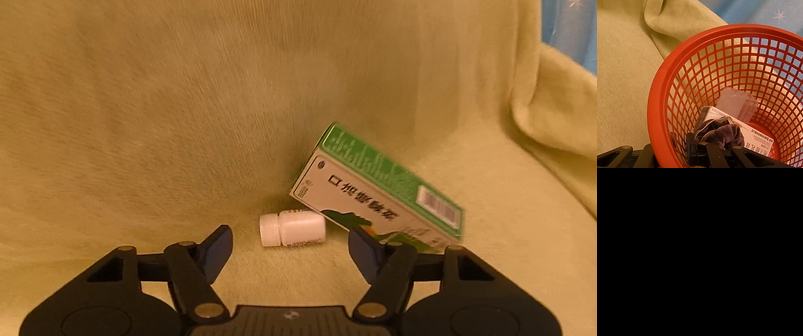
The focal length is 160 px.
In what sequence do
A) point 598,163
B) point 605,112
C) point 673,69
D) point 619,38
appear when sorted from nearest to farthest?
1. point 598,163
2. point 673,69
3. point 605,112
4. point 619,38

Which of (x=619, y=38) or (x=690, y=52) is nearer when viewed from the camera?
(x=690, y=52)

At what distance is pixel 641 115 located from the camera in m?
0.211

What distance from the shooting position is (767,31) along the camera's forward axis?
0.538ft

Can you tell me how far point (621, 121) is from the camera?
180mm

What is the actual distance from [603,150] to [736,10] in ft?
2.032

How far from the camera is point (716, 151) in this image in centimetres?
8.4

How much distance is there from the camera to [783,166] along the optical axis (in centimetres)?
6.1

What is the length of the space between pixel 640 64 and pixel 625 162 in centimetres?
27.4

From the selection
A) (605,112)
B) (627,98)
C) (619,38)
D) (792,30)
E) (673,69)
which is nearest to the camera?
(673,69)

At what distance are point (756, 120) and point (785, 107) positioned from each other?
5.8 centimetres

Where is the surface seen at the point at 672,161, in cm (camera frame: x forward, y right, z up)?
(7.3, -1.4, -4.0)

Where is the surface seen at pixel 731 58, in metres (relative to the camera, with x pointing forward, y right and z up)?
(0.196, 0.040, 0.033)

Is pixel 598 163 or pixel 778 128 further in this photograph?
pixel 778 128

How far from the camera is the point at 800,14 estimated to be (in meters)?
0.402

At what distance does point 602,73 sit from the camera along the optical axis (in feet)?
0.710

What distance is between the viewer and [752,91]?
22.6 centimetres

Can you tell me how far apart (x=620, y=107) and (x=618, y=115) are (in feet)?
0.054

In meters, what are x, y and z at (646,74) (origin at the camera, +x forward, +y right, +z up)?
(0.296, -0.106, 0.021)

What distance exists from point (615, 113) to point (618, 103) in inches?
0.78

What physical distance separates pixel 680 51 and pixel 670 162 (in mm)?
96

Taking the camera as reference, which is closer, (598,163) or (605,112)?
(598,163)

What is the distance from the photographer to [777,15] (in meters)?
0.469
